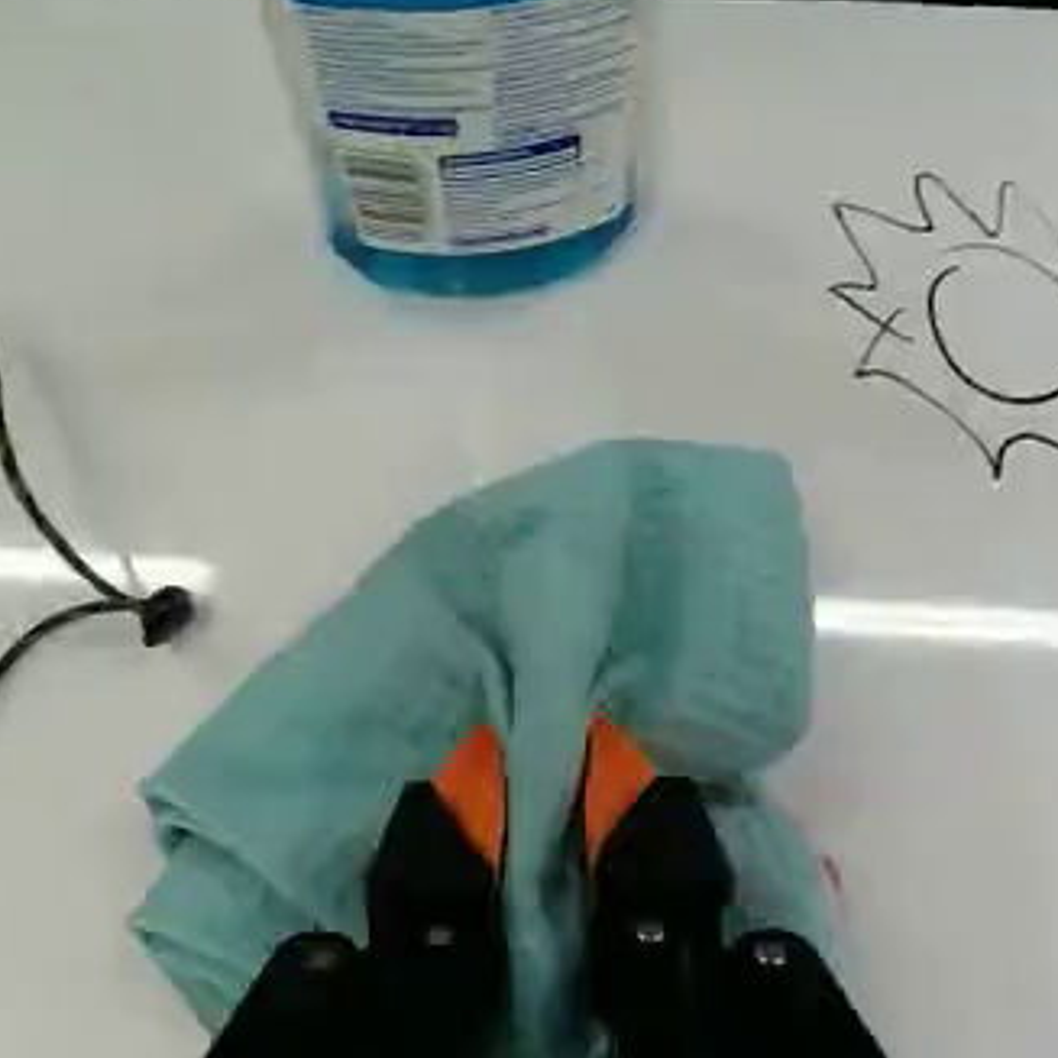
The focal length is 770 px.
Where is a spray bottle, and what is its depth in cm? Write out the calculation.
Pixel: (461, 79)
Edges: (276, 56), (651, 56)
Span in pixels = 651 − 276 = 375 px
Actual span ≈ 10.4 cm
Depth = focal length × actual span / span in pixels = 770 × 10.4 / 375 = 21.4 cm
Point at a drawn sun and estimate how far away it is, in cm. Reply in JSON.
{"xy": [1014, 338], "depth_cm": 27.2}
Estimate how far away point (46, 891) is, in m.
0.208
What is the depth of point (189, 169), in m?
0.301
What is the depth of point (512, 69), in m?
0.206
